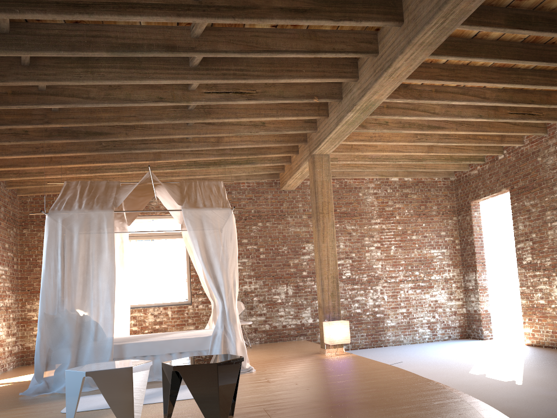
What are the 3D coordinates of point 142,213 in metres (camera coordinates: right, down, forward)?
(-2.65, 0.11, 9.64)

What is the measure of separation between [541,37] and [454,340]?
22.8ft

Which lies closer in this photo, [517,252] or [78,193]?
[78,193]

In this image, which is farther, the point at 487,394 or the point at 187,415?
the point at 487,394

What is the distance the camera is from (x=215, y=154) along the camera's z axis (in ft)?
27.2

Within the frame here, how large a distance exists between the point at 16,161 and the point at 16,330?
10.1 ft

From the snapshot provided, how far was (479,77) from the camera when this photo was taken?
6.11 m

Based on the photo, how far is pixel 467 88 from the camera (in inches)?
265

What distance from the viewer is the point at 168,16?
13.7ft

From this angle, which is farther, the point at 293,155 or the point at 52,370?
the point at 293,155

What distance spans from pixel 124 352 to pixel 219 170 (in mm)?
4418

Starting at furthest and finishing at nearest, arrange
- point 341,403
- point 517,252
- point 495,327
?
point 495,327, point 517,252, point 341,403

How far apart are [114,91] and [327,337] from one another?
14.2 ft

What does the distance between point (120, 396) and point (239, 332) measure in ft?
9.20

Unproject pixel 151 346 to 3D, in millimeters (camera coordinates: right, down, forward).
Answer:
(-1550, 1689, 5924)

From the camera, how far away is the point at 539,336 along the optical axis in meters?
8.37

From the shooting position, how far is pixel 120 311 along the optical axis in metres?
7.61

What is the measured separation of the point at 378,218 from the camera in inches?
418

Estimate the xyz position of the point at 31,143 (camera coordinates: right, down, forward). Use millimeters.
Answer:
(-3246, -848, 6673)

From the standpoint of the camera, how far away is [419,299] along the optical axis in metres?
10.5

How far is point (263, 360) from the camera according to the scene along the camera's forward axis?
7.01m

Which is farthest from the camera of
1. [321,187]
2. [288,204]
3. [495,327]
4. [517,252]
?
[495,327]

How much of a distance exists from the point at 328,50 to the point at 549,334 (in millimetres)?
6471
